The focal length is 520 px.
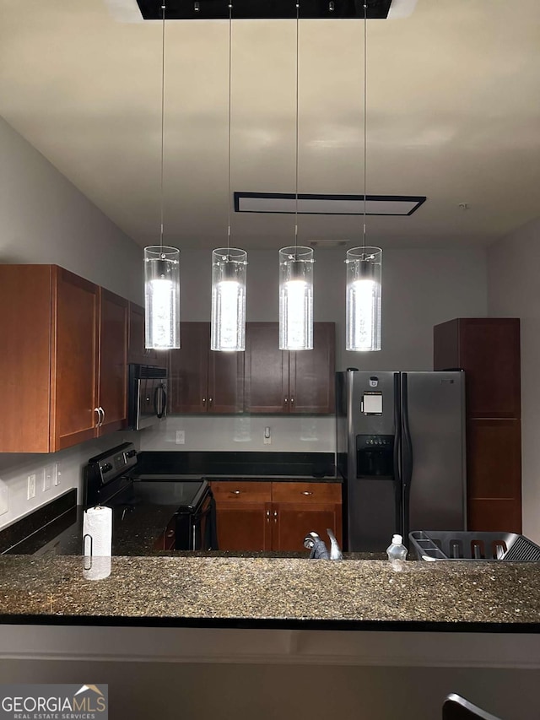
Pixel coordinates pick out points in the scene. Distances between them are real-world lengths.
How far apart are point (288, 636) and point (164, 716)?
0.35 metres

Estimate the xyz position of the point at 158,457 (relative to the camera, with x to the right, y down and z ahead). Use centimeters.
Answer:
(-100, 88, 468)

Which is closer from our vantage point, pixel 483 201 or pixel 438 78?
pixel 438 78

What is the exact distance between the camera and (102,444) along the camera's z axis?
370 cm

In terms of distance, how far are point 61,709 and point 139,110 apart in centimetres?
211

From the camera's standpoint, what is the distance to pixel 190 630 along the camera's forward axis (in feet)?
4.01

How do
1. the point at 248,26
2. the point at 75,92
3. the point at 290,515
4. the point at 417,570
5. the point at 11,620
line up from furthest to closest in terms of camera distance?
the point at 290,515 → the point at 75,92 → the point at 248,26 → the point at 417,570 → the point at 11,620

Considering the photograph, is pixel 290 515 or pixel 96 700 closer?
pixel 96 700

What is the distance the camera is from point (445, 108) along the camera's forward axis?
2166mm

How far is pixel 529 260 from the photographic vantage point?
382cm

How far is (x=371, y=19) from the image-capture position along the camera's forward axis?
161cm

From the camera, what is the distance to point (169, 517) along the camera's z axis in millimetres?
3031

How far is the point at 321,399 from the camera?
4406 millimetres

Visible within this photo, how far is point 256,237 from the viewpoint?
13.9ft

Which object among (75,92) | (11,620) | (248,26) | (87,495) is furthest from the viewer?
(87,495)

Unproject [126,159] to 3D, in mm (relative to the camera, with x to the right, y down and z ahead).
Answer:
(-741, -1030, 2689)

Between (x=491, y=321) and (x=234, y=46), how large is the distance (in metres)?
2.97

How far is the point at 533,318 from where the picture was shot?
3758 mm

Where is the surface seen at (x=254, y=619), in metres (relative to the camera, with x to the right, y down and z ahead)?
(-0.03, 0.55, 1.10)

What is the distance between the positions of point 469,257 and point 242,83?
3.32 m

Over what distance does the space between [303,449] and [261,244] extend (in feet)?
6.06

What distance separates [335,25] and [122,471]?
3.18 m
